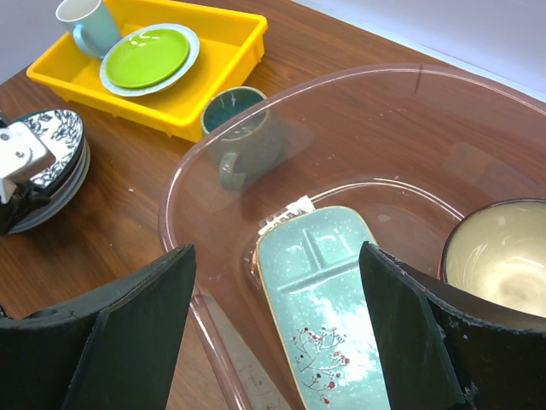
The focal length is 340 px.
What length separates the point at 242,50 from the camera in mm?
515

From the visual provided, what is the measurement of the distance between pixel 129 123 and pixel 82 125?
3.21 inches

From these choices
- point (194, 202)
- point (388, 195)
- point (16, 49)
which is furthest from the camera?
point (16, 49)

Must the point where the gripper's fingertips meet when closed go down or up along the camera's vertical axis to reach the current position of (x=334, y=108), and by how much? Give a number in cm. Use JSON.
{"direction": "up", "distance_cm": 12.4}

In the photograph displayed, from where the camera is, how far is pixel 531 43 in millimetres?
452

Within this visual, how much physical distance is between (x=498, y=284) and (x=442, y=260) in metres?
0.067

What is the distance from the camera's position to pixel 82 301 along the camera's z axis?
0.276 ft

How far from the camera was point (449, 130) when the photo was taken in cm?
34.4

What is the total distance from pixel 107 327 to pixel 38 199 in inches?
16.55

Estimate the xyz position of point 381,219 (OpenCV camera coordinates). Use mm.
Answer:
(127, 11, 418)

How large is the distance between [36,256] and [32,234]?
0.040 meters

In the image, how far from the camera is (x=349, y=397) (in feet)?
1.073

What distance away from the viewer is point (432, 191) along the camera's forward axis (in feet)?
1.357

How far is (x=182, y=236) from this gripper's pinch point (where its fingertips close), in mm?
160

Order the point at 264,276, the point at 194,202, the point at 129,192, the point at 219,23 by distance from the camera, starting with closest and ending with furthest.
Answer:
the point at 194,202, the point at 264,276, the point at 129,192, the point at 219,23

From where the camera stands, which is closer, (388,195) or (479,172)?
(479,172)

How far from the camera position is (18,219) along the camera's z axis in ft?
1.288

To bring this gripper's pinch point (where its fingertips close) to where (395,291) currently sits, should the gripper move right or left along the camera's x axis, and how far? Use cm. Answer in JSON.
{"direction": "right", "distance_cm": 3.7}

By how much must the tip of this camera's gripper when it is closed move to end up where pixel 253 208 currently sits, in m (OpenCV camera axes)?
(-0.031, -0.020, 0.272)

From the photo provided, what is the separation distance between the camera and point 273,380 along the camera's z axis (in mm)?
339

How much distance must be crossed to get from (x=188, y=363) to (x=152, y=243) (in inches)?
6.51

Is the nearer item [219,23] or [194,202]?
[194,202]

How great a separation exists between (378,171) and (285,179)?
124 mm

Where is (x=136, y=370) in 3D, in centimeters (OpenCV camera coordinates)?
(-3.8, 4.3, 8.8)

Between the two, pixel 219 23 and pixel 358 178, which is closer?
pixel 358 178

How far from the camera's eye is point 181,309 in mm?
127

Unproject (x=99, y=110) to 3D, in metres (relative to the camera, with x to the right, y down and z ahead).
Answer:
(-0.323, -0.178, 0.595)
